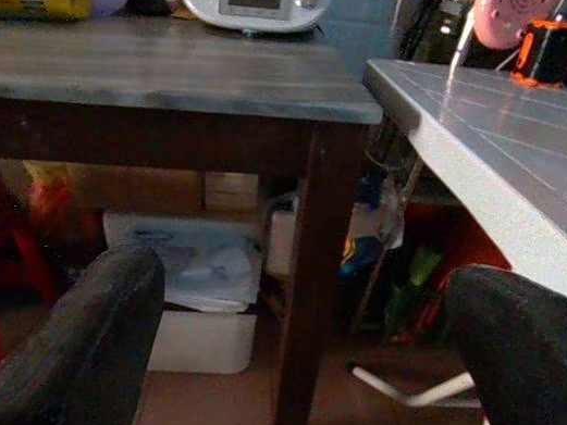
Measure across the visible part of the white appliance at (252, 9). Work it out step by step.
Actual span: about 22.7 cm
Endpoints: (190, 9), (325, 9)
Span in the image = 325 - 190 = 135 px
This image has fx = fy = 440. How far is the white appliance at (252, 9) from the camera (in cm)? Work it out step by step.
Distance from the camera = focal length * actual span / span in the image = 440 * 22.7 / 135 = 74.0 cm
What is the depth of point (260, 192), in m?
1.086
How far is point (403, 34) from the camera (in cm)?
98.9
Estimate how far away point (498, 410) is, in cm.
8.2
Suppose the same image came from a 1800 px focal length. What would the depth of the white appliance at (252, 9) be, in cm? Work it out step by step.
Distance from the camera = focal length * actual span / span in the image = 1800 * 22.7 / 135 = 302.7 cm
